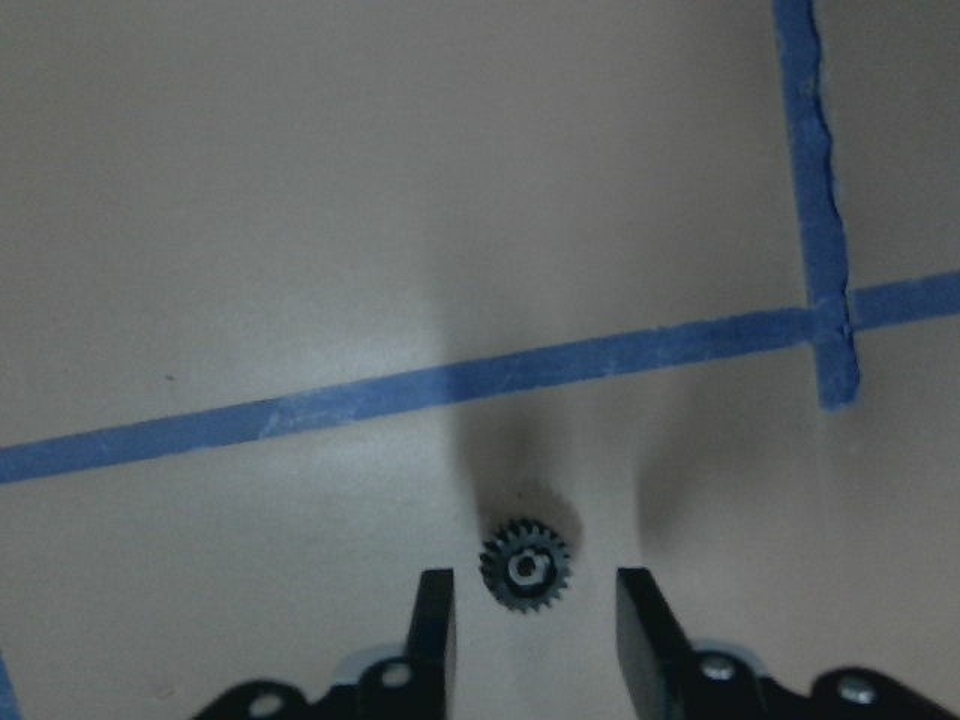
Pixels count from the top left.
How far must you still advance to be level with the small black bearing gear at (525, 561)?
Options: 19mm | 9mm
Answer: 19mm
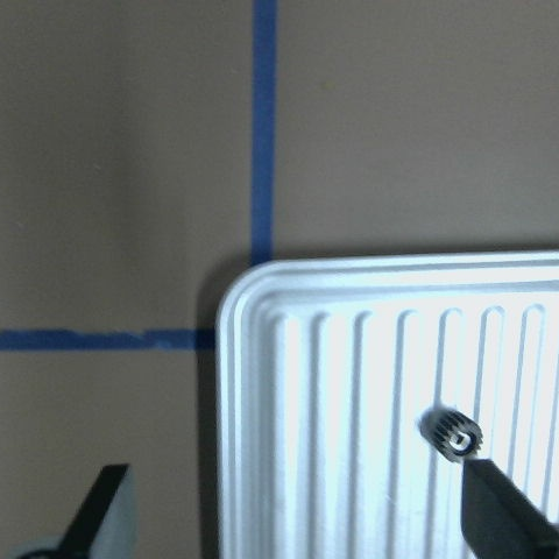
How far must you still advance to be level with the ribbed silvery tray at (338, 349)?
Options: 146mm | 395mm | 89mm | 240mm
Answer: 89mm
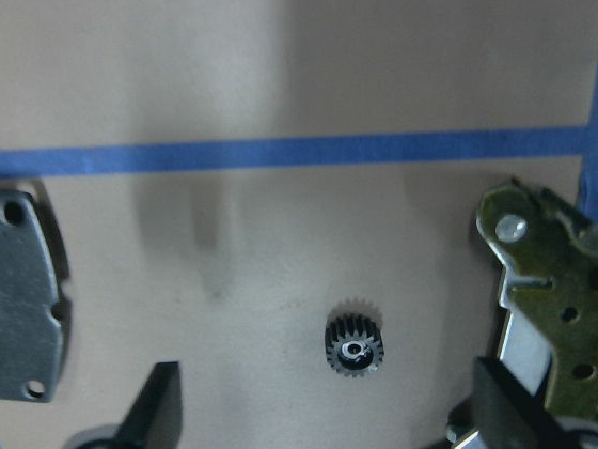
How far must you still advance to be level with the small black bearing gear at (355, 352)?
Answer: 24mm
